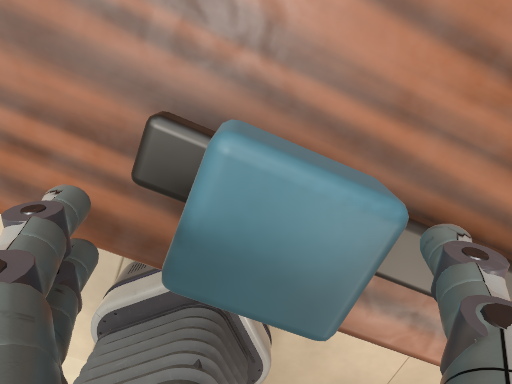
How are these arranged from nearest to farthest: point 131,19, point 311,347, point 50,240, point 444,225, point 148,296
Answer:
1. point 50,240
2. point 444,225
3. point 131,19
4. point 148,296
5. point 311,347

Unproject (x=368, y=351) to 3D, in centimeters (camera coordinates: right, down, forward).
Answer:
(45.8, 64.9, 128.6)

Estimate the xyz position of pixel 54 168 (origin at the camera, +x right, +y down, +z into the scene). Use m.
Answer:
(-0.156, -0.018, 0.245)

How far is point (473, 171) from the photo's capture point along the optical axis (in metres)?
0.24

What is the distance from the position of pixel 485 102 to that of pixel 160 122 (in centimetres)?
22.5

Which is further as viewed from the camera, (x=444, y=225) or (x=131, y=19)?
(x=131, y=19)

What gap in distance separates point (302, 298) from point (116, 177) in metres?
0.17

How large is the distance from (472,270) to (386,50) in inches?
6.73

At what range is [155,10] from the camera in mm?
206

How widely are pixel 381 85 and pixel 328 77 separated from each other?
0.124 ft

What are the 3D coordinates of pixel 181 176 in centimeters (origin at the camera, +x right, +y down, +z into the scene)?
(-4.7, -1.0, 19.9)

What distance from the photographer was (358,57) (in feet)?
0.71

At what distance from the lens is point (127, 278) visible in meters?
0.99

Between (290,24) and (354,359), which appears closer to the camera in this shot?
(290,24)

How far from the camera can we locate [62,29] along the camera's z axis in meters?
0.21

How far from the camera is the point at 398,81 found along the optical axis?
0.724 feet

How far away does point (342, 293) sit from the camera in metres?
0.15

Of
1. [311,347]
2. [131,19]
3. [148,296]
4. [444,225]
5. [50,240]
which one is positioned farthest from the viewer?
[311,347]

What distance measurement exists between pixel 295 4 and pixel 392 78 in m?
0.08

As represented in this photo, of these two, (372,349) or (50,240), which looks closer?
(50,240)

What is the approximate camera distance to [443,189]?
249mm

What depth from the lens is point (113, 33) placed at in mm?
211

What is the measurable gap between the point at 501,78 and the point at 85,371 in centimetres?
98.7
